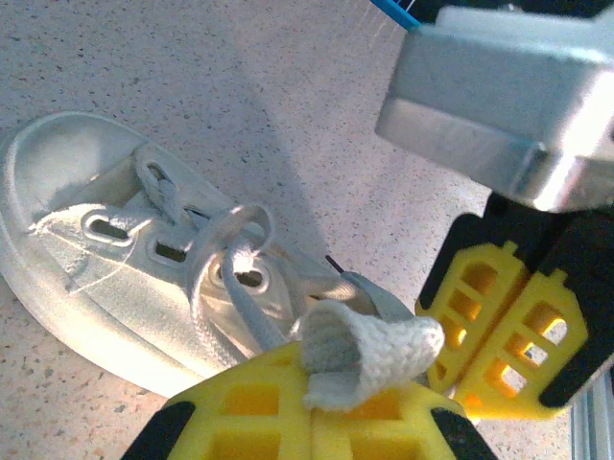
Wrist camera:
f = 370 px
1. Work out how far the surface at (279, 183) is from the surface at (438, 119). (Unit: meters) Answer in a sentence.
The estimated distance from the surface at (438, 119) to the surface at (279, 183) is 0.217 m.
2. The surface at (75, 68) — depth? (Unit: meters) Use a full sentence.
The distance from the camera to the surface at (75, 68) comes out to 0.253 m.
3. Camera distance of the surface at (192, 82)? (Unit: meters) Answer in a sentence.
Along the camera's viewing axis, the surface at (192, 82) is 0.295 m out.
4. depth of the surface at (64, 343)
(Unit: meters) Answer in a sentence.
Along the camera's viewing axis, the surface at (64, 343) is 0.172 m out.
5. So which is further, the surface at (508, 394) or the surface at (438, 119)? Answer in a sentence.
Between the surface at (508, 394) and the surface at (438, 119), the more distant from the lens is the surface at (508, 394).
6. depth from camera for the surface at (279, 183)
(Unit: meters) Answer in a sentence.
The distance between the lens and the surface at (279, 183) is 0.281 m.
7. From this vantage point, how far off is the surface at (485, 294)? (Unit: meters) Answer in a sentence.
The range from the camera to the surface at (485, 294) is 0.120 m.
